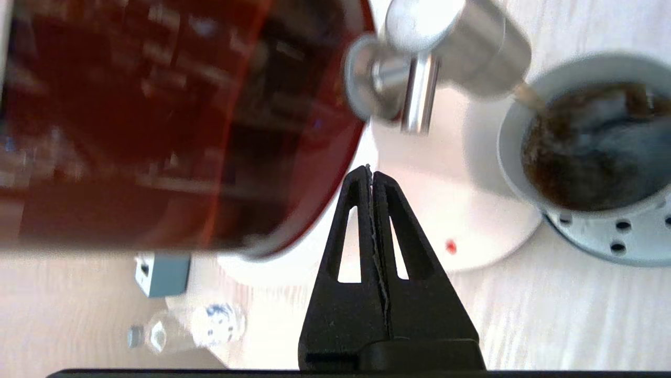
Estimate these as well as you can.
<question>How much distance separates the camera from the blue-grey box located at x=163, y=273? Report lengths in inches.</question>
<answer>34</answer>
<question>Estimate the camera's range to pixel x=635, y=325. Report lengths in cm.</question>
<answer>25</answer>
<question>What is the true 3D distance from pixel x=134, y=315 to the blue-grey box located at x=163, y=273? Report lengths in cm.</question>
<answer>30</answer>
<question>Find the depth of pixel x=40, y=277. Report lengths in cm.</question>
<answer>89</answer>
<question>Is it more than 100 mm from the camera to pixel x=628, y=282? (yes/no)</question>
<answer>yes</answer>
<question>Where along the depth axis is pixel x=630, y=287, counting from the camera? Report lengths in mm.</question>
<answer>257</answer>
